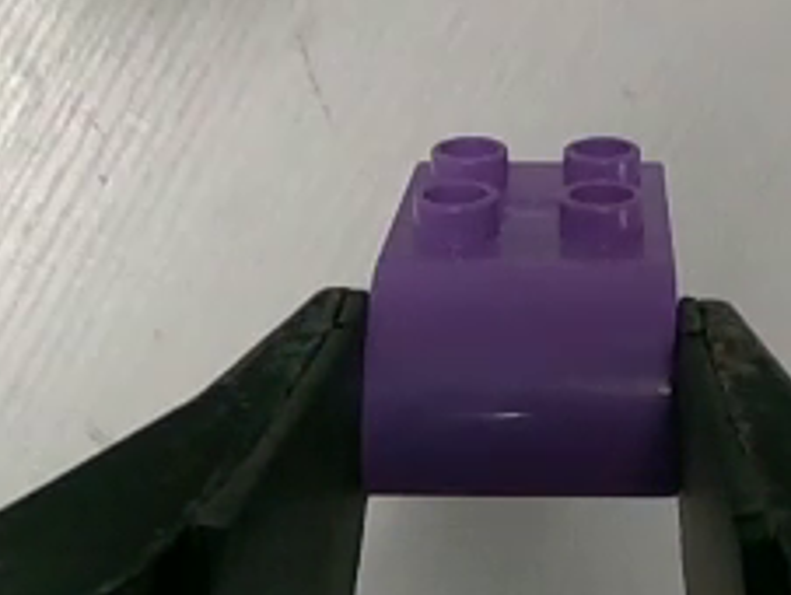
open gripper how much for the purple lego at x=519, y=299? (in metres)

0.030 metres

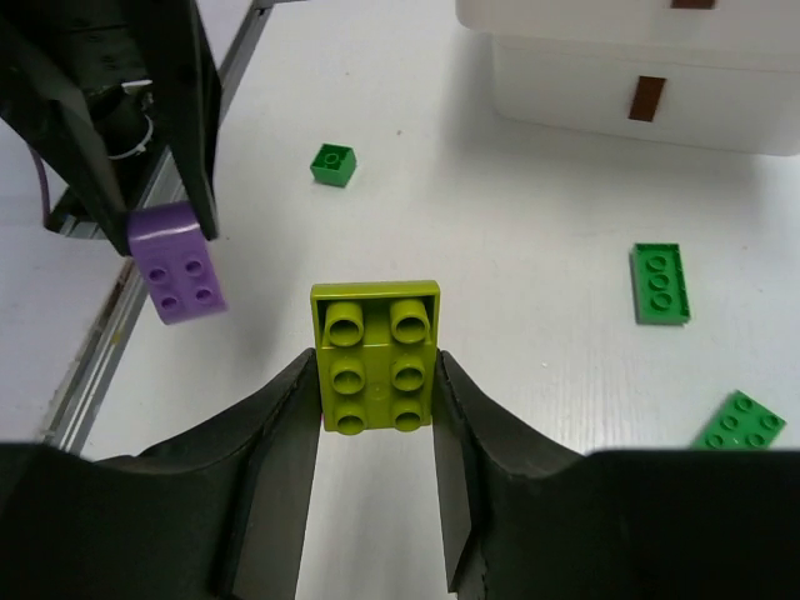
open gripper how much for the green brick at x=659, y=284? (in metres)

0.036 metres

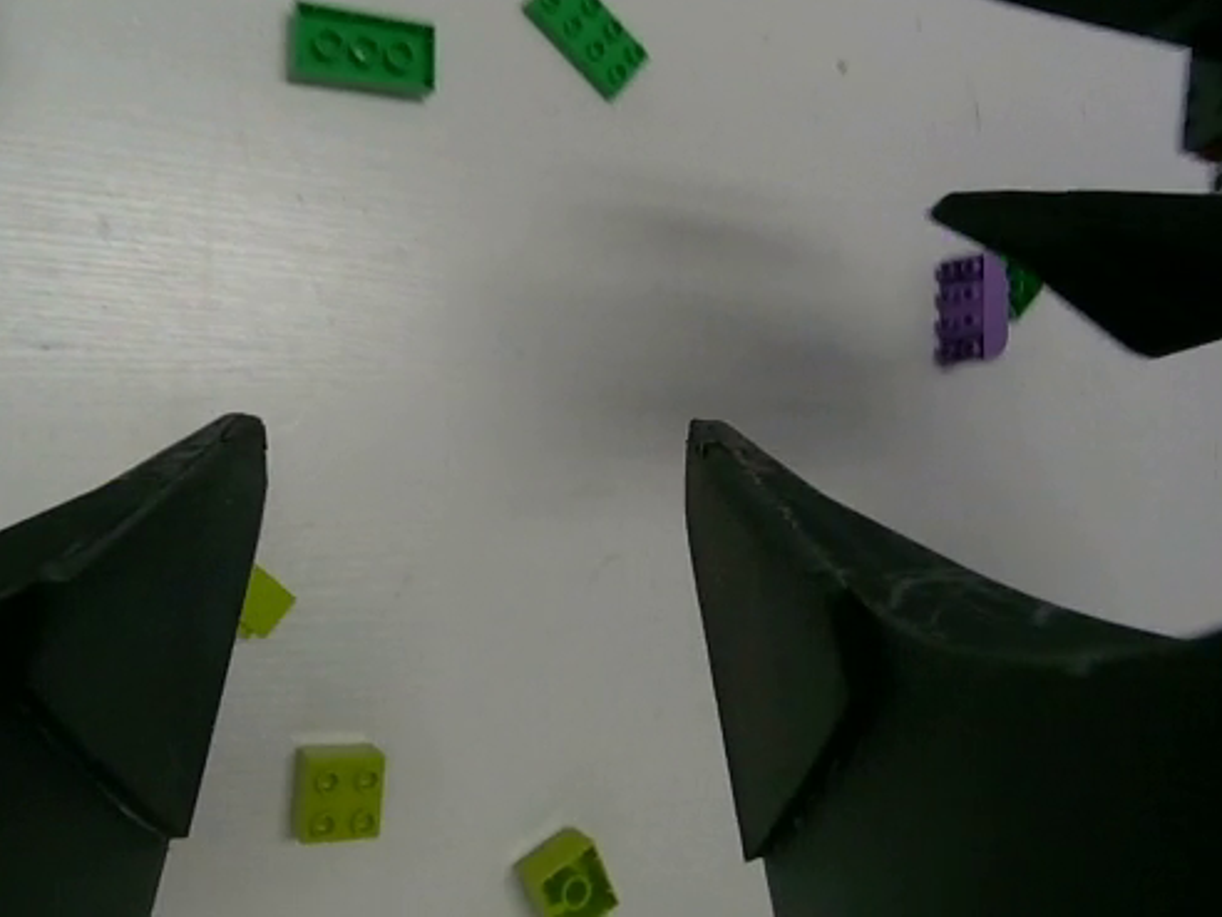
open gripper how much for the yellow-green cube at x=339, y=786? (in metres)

0.035 metres

